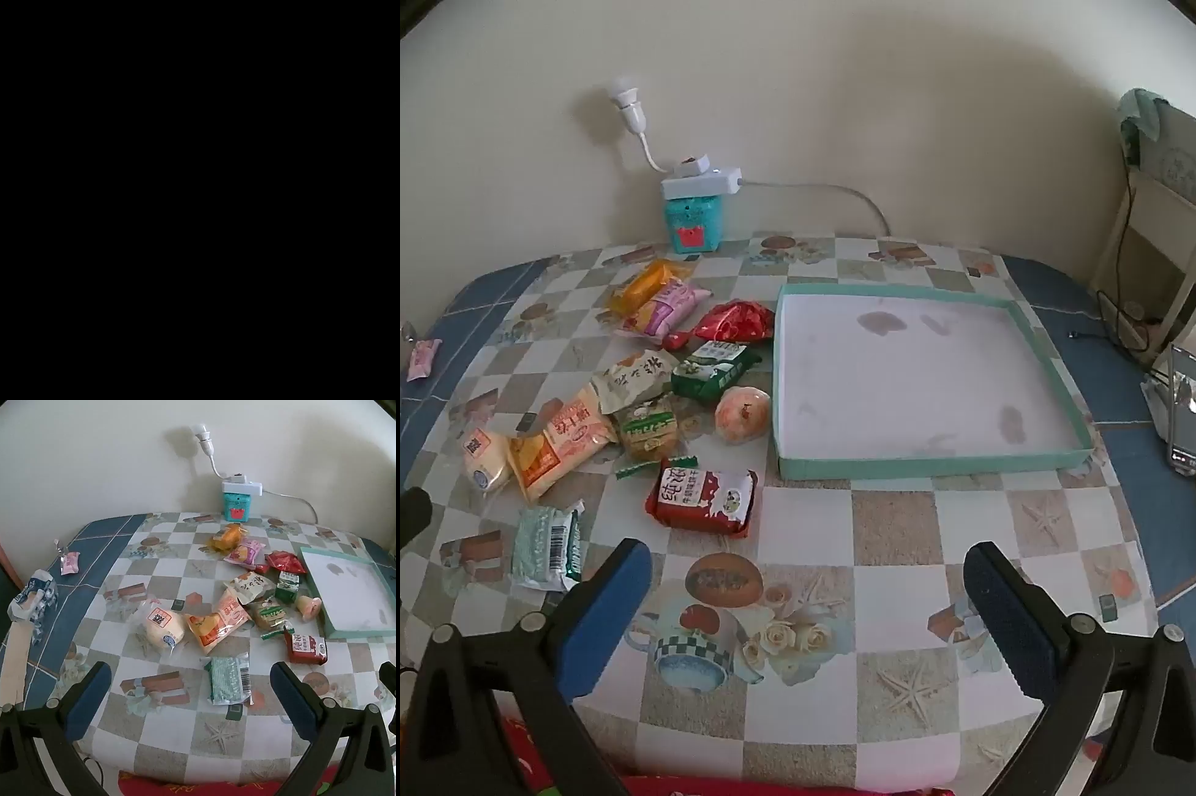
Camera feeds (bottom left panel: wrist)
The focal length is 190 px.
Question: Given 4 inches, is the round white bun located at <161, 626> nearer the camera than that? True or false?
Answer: False.

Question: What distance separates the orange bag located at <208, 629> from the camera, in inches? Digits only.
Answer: 10.3

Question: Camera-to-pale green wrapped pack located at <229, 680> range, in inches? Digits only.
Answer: 8.5

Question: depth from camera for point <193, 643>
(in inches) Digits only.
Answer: 11.1

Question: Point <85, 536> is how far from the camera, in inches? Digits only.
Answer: 21.9

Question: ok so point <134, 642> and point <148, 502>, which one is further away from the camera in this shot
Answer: point <148, 502>

